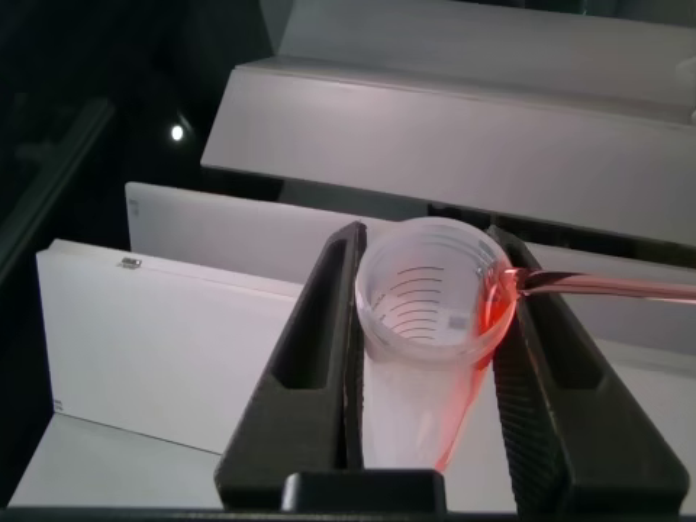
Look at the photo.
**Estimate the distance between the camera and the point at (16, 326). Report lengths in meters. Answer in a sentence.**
The point at (16, 326) is at a depth of 2.92 metres.

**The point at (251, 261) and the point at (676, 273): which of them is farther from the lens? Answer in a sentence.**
Measured from the camera, the farther of the point at (251, 261) and the point at (676, 273) is the point at (251, 261).

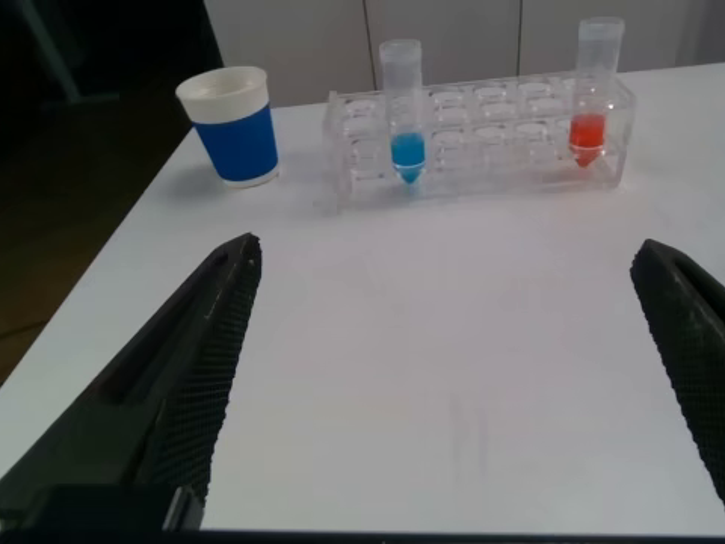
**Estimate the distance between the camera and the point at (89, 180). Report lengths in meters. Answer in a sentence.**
The point at (89, 180) is at a depth of 2.30 metres.

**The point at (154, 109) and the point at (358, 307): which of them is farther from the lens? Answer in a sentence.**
Measured from the camera, the farther of the point at (154, 109) and the point at (358, 307) is the point at (154, 109).

